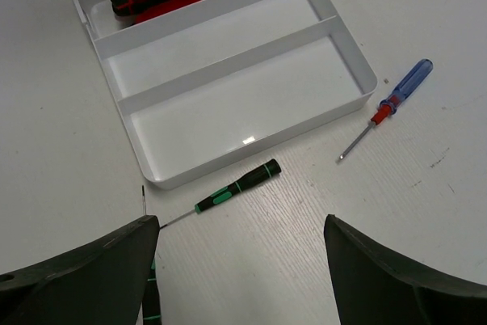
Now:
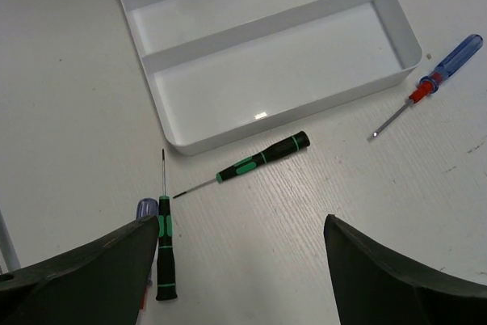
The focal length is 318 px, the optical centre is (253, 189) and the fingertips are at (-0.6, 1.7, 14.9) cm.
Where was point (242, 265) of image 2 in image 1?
[225, 291]
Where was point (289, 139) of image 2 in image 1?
[261, 167]
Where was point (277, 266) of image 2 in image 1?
[259, 290]
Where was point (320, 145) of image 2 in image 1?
[291, 171]
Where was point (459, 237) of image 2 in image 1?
[430, 247]
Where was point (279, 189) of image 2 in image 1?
[256, 216]
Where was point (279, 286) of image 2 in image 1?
[262, 309]
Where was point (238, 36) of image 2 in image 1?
[209, 75]
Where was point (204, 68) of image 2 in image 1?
[179, 106]
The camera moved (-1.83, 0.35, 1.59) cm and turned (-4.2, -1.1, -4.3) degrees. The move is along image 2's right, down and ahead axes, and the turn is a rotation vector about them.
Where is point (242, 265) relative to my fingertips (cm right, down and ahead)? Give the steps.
Same point in image 1: (225, 291)
Lens distortion: small
Without the rotation = (225, 291) rotated by (4.2, 1.1, 4.3) degrees = (225, 264)
Disparity in x = 225 − 242 = -17 px
Pixels from centre = 225 − 253 = -28 px
Depth = (focal length × move right − pixels from centre × move ahead) / disparity = (318 × (-1.83) − (-28) × 1.59) / (-17) = (-581.94 − (-44.52)) / (-17) = -537.42 / (-17) = 31.6 cm
Right of the camera = (x − centre x) × depth / focal length = (242 − 253) × 31.6 / 318 = -1.1 cm
Down from the camera = (y − centre y) × depth / focal length = (265 − 189) × 31.6 / 318 = 7.6 cm
From the fingertips = (right, down, depth) − fingertips = (-1.1, 7.6, 31.6) − (-0.6, 1.7, 14.9) = (-0.5, 5.9, 16.7) cm
Between the fingers? no
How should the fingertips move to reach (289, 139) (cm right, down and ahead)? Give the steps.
Same point in image 1: (261, 167)
Lens distortion: small
Without the rotation = (261, 167) rotated by (4.2, 1.1, 4.3) degrees = (270, 144)
Disparity in x = 270 − 289 = -19 px
Pixels from centre = 270 − 253 = 17 px
Depth = (focal length × move right − pixels from centre × move ahead) / disparity = (318 × (-1.83) − 17 × 1.59) / (-19) = (-581.94 − 27.03) / (-19) = -608.97 / (-19) = 32.1 cm
Right of the camera = (x − centre x) × depth / focal length = (289 − 253) × 32.1 / 318 = 3.6 cm
Down from the camera = (y − centre y) × depth / focal length = (139 − 189) × 32.1 / 318 = -5.0 cm
From the fingertips = (right, down, depth) − fingertips = (3.6, -5.0, 32.1) − (-0.6, 1.7, 14.9) = (4.2, -6.7, 17.2) cm
Between the fingers? no
